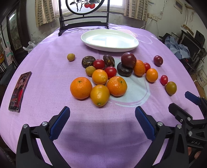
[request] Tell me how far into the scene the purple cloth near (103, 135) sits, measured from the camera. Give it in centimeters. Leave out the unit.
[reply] 12.1
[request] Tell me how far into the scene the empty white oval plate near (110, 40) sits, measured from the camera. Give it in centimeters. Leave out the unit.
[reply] 33.6
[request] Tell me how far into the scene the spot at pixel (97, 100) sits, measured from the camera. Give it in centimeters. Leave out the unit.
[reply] 13.6
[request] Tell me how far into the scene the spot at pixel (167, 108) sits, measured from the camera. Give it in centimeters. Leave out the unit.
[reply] 14.8
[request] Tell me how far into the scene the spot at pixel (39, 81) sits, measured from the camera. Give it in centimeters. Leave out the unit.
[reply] 18.7
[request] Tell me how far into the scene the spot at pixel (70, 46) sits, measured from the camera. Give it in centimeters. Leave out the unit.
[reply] 29.8
